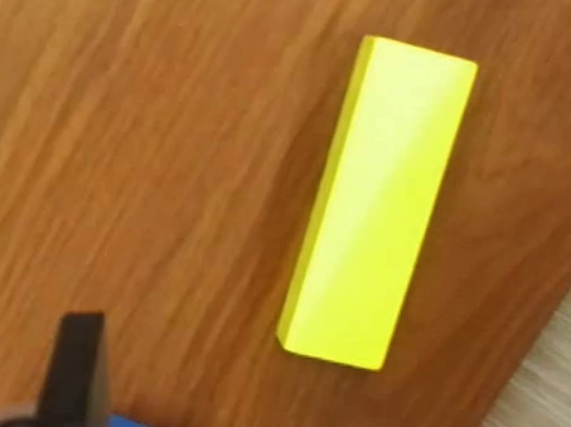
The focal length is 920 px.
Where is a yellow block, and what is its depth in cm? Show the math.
Position in the image: (409, 82)
Opposite edges: (327, 359), (422, 49)
Size in pixels = sqrt((422 - 327)**2 + (359 - 49)**2) = 324 px
Physical size ~ 9.0 cm
Depth = focal length * physical size / size in pixels = 920 * 9.0 / 324 = 25.6 cm
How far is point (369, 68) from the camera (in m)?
0.25
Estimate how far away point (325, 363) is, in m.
0.28
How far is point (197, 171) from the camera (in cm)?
26.4
